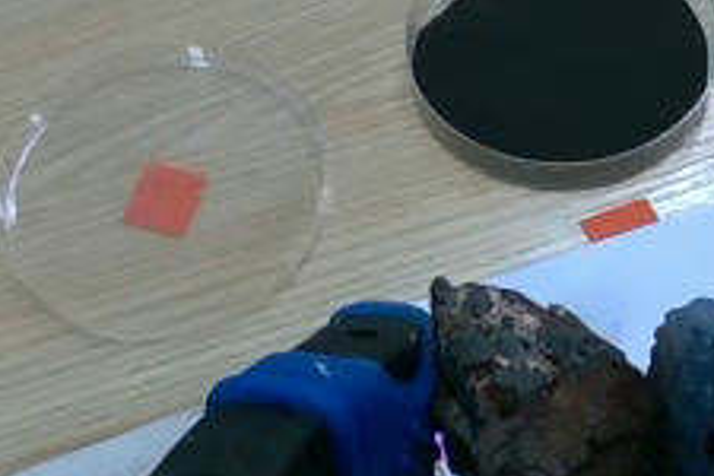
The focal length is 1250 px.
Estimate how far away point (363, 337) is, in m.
0.13
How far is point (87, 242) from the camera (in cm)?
34.3
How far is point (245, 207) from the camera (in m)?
0.34
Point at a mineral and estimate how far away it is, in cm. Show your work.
Position in the image: (541, 423)
Opposite edges: (436, 425), (658, 425)
Size in pixels = 658 - 436 = 222 px
True size ≈ 2.4 cm
Depth = focal length × true size / size in pixels = 1250 × 2.4 / 222 = 13.5 cm
